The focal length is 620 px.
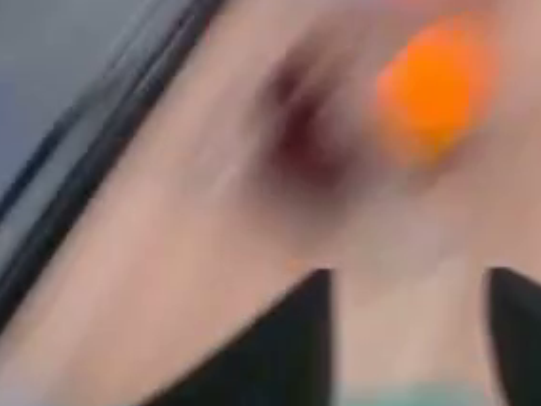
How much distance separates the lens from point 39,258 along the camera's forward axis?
487 mm

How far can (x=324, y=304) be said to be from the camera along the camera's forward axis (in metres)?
0.091

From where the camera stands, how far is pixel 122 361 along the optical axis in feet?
1.390

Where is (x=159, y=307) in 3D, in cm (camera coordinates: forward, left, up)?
(43.6, 7.4, -7.1)

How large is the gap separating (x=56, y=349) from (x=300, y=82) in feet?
0.816

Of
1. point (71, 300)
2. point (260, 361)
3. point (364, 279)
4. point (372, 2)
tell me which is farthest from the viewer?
point (372, 2)

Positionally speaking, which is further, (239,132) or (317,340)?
(239,132)

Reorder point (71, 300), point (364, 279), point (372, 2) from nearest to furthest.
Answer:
point (364, 279)
point (71, 300)
point (372, 2)

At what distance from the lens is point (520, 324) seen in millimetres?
86

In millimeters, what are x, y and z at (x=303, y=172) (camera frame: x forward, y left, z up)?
(451, -25, 22)

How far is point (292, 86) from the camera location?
42.7cm

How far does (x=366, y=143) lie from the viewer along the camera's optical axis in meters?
0.449

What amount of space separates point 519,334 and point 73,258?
1.442 feet

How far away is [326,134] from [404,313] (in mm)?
138

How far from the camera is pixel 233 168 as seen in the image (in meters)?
0.479

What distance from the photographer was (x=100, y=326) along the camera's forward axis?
444 millimetres

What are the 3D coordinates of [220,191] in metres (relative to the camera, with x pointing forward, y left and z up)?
(0.472, 0.036, 0.009)

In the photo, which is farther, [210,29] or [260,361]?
[210,29]

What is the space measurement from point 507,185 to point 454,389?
13.8 centimetres

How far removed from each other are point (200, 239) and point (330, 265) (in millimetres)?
102

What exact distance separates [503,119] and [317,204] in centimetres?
14.6

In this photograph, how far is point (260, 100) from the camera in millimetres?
508

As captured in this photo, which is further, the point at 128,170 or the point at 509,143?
the point at 128,170
